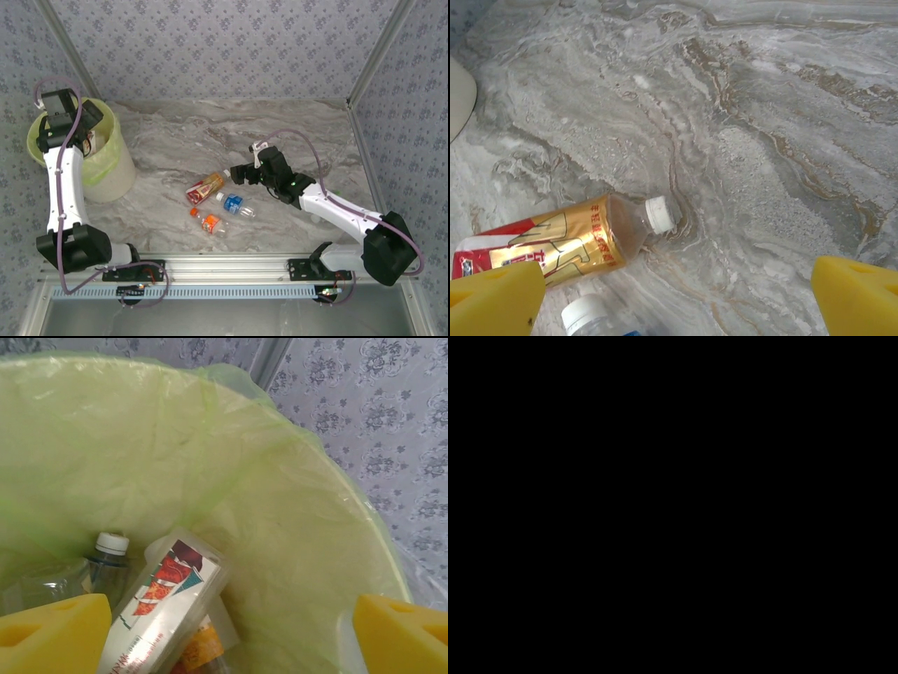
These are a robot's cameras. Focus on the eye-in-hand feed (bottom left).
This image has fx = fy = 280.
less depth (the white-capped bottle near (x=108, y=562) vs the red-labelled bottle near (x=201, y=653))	the red-labelled bottle
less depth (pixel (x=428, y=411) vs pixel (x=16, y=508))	pixel (x=16, y=508)
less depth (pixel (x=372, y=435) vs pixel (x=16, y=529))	pixel (x=16, y=529)
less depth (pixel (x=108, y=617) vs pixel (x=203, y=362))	pixel (x=108, y=617)
